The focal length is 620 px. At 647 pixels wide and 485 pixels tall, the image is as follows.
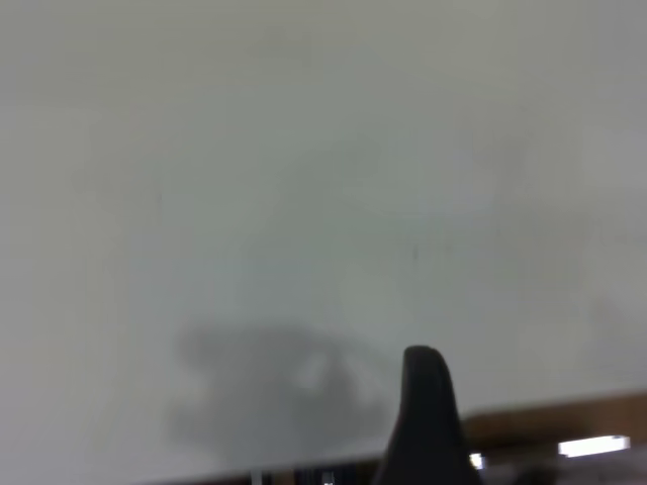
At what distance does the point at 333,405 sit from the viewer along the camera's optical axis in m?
0.481

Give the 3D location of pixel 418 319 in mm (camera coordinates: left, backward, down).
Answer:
(-70, -494, 56)

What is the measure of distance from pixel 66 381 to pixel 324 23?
353 millimetres

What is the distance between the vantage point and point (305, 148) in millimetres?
508

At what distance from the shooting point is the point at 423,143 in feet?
1.684

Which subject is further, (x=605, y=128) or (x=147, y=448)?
(x=605, y=128)

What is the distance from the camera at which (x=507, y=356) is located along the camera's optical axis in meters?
0.493

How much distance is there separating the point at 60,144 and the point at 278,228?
0.185 meters

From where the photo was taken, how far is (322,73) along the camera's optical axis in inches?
20.37

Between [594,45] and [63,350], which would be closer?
[63,350]

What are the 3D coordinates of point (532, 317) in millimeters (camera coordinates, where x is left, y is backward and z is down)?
(-161, -498, 55)

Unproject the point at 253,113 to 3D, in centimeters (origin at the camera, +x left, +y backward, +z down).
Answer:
(6.3, -50.9, -11.2)

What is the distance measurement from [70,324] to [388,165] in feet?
0.918

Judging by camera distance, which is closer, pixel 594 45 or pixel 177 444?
pixel 177 444

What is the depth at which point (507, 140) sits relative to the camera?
51.8 centimetres

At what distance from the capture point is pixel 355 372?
0.485 meters

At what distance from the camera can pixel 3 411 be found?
18.40 inches

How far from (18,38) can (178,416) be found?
33.1 centimetres

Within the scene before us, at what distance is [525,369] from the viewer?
493 mm

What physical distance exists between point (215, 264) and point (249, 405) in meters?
0.113

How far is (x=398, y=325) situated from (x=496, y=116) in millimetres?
194
